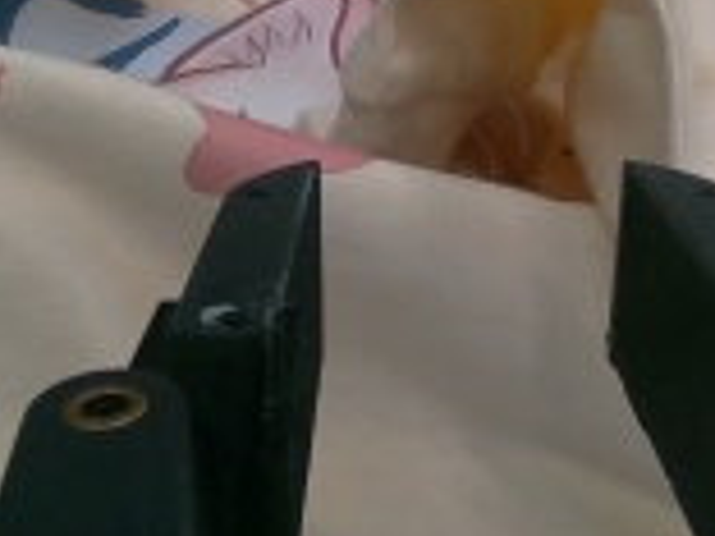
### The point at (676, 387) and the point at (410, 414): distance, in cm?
roughly 8.3 cm

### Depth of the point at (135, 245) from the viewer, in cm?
Depth: 15.4 cm.

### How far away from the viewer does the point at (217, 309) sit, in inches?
Its depth is about 3.0 in.

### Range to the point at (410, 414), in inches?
6.6 in or so.

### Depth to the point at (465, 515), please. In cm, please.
About 16.7 cm.

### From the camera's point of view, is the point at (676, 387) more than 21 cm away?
no

